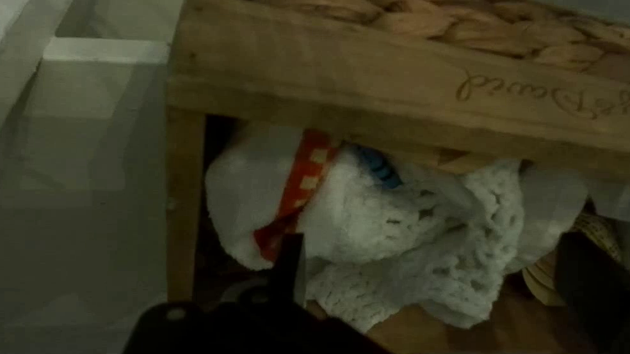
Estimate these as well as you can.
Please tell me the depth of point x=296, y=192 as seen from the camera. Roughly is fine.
20cm

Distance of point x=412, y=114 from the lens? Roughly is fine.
14cm

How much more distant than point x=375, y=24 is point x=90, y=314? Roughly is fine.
31cm

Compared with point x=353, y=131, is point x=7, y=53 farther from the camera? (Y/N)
Y

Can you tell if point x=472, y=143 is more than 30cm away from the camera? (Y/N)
N

